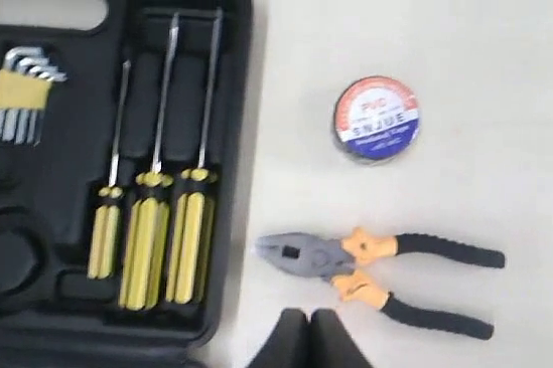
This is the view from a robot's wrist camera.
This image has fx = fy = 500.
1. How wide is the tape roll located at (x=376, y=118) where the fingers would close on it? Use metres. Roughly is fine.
0.05 m
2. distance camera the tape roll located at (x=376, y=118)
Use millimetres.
304 mm
